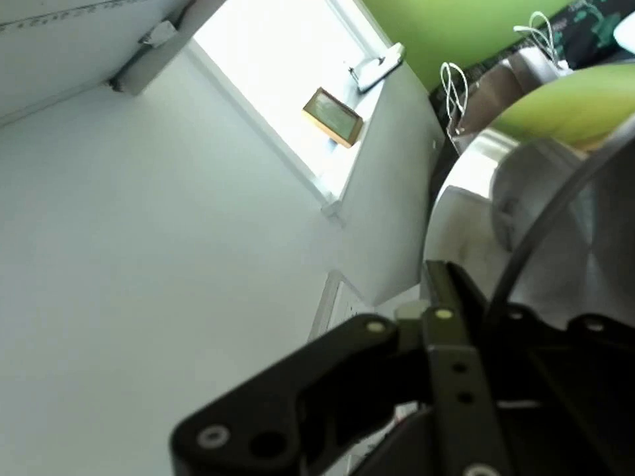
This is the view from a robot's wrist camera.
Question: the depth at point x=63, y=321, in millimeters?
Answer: 466 mm

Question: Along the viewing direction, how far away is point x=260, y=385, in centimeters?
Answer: 9.9 cm

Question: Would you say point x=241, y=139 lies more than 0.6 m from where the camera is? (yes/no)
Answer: yes

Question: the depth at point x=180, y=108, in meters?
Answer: 0.775 m

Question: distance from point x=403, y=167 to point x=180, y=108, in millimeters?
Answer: 867 mm

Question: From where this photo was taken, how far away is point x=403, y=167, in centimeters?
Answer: 149.8 cm

